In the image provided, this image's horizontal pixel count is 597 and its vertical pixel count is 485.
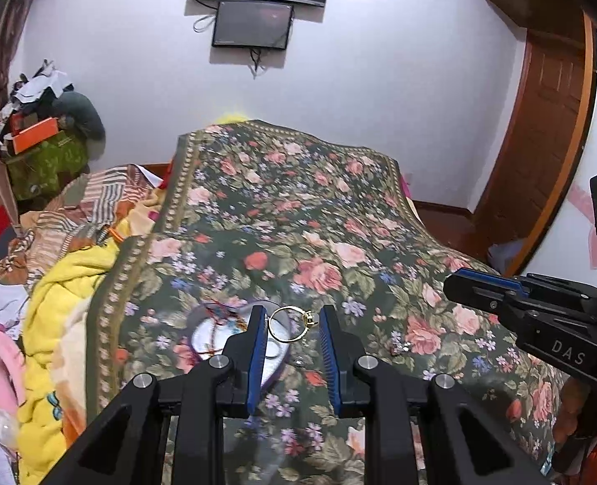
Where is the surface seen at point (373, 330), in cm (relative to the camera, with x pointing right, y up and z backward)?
(8.8, -10.2, -27.5)

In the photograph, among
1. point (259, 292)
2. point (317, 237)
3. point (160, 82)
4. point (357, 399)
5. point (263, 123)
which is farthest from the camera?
point (160, 82)

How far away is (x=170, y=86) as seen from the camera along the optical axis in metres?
1.10

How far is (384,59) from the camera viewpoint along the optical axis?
1.19m

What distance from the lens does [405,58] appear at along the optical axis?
3.891 ft

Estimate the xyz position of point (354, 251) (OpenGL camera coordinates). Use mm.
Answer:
(81, -13, -364)

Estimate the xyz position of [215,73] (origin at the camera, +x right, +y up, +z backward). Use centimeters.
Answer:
(-45.0, 93.0, -112.1)

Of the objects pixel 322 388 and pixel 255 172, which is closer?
pixel 322 388

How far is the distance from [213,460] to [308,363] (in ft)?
0.70

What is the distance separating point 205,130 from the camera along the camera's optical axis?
0.64 metres

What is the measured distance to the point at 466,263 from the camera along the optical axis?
14.90 inches

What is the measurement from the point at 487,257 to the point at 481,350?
161.1 cm

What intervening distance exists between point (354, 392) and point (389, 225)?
0.66m

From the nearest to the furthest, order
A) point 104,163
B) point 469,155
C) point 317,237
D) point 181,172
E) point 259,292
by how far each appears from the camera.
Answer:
point 259,292, point 317,237, point 181,172, point 104,163, point 469,155

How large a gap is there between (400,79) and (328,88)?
1.617 feet

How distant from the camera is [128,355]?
0.19 m

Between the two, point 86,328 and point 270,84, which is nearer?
point 86,328

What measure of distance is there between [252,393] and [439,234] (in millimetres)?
1966

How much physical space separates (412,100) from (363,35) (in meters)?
0.54

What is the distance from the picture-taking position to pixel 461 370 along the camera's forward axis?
22.4cm

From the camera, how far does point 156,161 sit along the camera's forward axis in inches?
53.76

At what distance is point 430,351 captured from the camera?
260mm

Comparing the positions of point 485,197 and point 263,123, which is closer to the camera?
point 263,123
